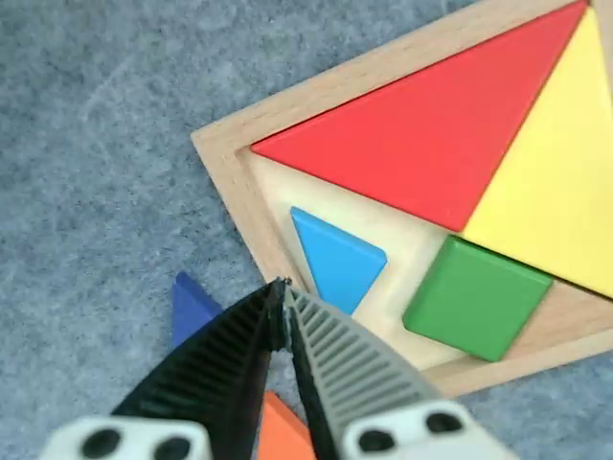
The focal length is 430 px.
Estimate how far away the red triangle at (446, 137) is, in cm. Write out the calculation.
True span ~ 4.2 cm
Opposite edges: (417, 72), (475, 203)
Span in pixels = sqrt((475 - 417)**2 + (203 - 72)**2) = 143 px
Depth = focal length * true span / span in pixels = 430 * 4.2 / 143 = 12.6 cm
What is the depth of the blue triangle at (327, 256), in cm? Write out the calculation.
True span ~ 1.9 cm
Opposite edges: (315, 282), (341, 230)
Span in pixels = sqrt((341 - 315)**2 + (282 - 230)**2) = 58 px
Depth = focal length * true span / span in pixels = 430 * 1.9 / 58 = 14.1 cm
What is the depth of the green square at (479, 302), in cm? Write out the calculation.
True span ~ 3.6 cm
Opposite edges: (423, 279), (525, 321)
Span in pixels = sqrt((525 - 423)**2 + (321 - 279)**2) = 110 px
Depth = focal length * true span / span in pixels = 430 * 3.6 / 110 = 14.1 cm
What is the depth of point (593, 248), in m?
0.13
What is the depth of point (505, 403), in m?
0.17
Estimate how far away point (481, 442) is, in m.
0.07
